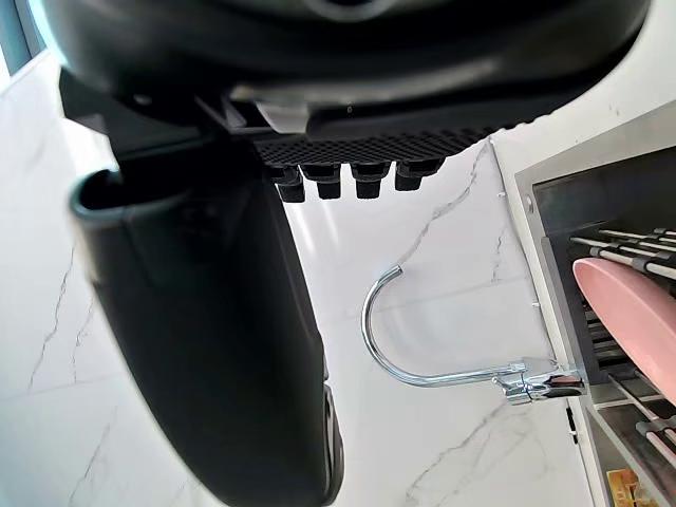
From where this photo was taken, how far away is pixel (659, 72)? Approximately 7.5 inches.
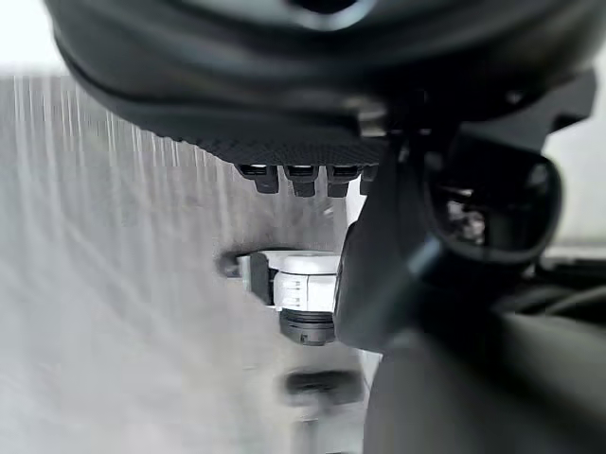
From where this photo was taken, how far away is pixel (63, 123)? Approximately 21.3 inches.
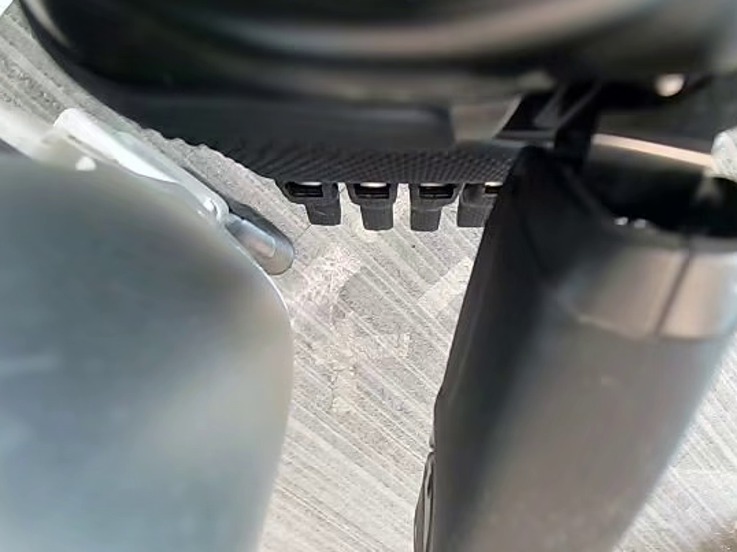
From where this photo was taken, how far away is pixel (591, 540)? Approximately 2.3 inches.
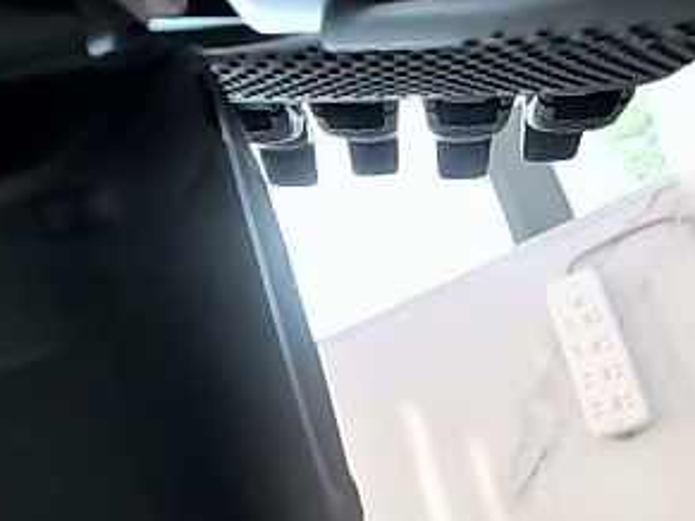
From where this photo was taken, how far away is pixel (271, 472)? Approximately 2.4 inches.
